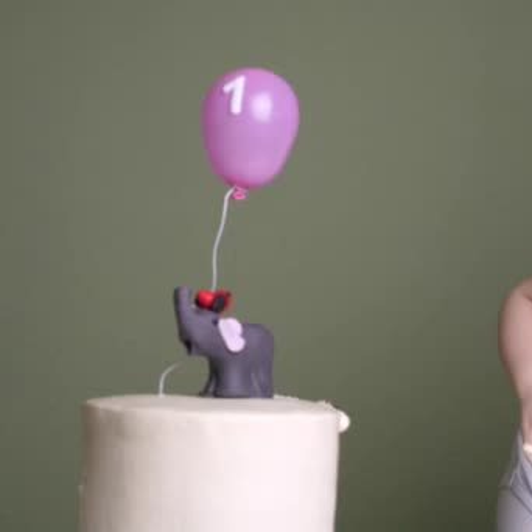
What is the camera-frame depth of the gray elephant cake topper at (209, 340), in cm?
121.5
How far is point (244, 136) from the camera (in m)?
1.223
